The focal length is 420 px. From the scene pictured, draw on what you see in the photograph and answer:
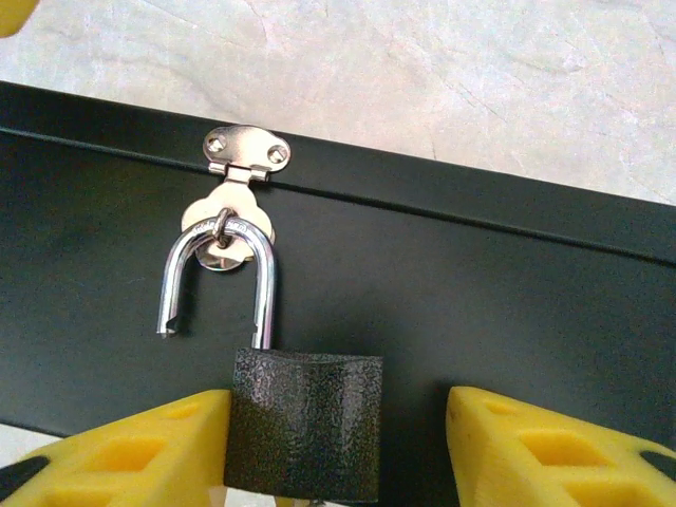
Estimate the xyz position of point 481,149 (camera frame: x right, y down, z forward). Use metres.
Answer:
(0.109, -0.078, 0.304)

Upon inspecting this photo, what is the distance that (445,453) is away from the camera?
0.310 feet

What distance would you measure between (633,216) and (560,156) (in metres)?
0.225

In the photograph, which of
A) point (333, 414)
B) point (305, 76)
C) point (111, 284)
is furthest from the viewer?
point (305, 76)

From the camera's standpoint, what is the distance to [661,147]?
30.4cm

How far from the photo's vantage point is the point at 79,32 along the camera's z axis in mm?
332

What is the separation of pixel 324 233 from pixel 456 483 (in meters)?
0.063

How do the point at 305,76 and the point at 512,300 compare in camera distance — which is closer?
the point at 512,300

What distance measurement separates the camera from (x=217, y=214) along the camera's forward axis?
0.101m

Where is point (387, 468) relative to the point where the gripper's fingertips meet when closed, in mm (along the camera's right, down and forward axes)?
(11, 14, 2)

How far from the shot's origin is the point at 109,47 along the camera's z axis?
32.9cm

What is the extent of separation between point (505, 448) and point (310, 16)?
1.160 feet

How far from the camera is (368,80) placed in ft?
1.047

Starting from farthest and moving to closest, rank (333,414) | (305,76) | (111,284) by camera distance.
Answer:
(305,76)
(111,284)
(333,414)

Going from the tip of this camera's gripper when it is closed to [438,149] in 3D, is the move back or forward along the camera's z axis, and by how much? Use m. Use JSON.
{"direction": "forward", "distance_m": 0.212}

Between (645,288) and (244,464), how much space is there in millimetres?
103

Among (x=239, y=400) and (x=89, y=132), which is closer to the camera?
(x=239, y=400)

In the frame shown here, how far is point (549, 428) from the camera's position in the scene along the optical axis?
0.071m

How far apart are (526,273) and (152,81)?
32.0 cm

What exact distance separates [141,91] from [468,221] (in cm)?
30.5

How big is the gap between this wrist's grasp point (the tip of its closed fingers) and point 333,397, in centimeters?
1.2

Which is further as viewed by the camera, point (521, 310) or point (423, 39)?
point (423, 39)

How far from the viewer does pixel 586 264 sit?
104 mm

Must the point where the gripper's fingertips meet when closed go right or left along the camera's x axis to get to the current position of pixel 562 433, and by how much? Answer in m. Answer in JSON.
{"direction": "right", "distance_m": 0.037}

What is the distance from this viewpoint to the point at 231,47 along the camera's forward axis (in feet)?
1.075

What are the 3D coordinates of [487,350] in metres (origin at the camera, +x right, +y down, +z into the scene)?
(0.037, 0.023, 0.099)

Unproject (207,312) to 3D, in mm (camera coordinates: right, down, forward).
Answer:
(-31, 14, 101)
